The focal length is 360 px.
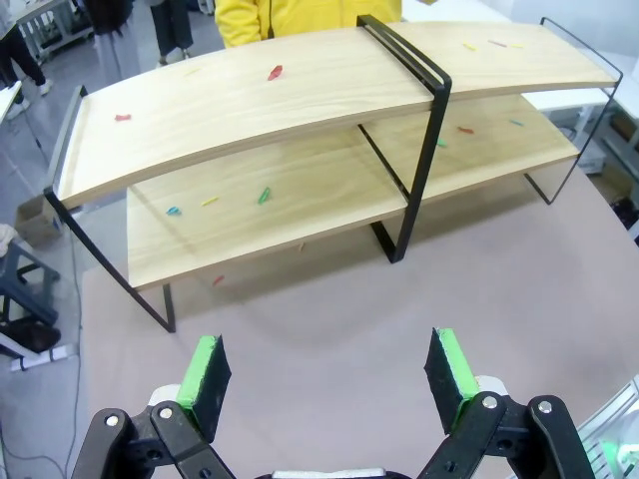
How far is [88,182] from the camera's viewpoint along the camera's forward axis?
0.295 metres

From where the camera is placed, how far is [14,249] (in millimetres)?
1257

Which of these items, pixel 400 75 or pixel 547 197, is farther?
pixel 547 197

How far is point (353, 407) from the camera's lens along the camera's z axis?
0.503m

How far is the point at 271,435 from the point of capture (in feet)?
1.579

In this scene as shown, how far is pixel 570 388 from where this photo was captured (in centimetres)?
48.8

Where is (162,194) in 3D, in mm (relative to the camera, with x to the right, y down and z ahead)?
(-245, -79, 526)

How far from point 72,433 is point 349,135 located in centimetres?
158.2

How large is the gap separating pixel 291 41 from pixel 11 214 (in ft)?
8.084

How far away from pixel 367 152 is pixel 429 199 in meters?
0.129

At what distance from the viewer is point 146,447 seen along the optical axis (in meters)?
0.081

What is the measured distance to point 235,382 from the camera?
0.526 metres

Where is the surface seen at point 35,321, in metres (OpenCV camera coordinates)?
(-1.342, 0.364, 1.312)

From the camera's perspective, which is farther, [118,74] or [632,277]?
[118,74]

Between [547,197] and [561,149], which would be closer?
[561,149]

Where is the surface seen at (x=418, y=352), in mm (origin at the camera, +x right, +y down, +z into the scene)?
(158, 171, 544)

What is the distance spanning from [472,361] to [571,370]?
0.666 ft

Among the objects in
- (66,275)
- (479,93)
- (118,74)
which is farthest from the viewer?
(118,74)

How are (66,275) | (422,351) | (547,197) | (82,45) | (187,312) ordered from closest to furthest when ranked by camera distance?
(422,351) < (187,312) < (547,197) < (66,275) < (82,45)

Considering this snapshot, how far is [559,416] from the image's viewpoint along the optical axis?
7.6cm

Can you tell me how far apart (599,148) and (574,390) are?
7.129 feet

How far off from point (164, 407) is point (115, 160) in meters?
0.299

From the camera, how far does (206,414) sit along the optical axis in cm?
10.1
